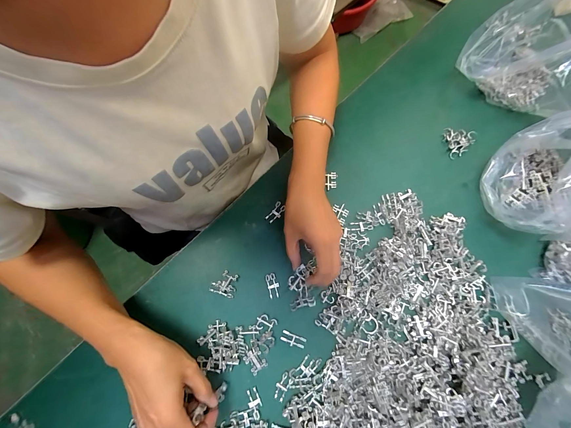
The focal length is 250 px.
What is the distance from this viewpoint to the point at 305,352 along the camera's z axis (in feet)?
1.067

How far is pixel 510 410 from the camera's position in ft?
0.955

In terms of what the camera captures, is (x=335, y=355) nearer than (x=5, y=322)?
Yes

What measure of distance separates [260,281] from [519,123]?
0.508 m

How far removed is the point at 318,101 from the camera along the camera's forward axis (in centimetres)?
34.1

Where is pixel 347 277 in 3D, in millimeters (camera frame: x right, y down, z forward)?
(85, 88, 343)

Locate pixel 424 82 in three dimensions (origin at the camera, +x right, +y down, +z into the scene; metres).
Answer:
(0.249, -0.236, 0.443)

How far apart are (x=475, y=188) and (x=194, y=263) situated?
448 millimetres

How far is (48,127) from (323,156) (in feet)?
0.877

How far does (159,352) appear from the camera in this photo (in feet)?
0.805

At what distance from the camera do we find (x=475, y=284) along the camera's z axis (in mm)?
346

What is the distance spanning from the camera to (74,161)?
182 mm

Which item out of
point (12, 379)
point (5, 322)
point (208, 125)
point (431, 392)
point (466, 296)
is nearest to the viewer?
point (208, 125)

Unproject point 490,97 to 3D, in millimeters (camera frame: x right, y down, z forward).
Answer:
(359, -204, 434)

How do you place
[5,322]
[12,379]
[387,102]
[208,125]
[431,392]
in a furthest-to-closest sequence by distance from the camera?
[5,322] > [12,379] > [387,102] > [431,392] > [208,125]

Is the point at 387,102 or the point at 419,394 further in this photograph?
the point at 387,102

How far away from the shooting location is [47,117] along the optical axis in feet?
0.535

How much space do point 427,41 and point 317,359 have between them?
1.884ft

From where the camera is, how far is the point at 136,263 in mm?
1028

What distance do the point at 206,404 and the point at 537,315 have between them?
1.421 ft

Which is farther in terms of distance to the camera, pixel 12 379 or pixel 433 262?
pixel 12 379

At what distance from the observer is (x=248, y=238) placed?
0.363 metres

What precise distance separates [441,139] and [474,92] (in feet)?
0.392
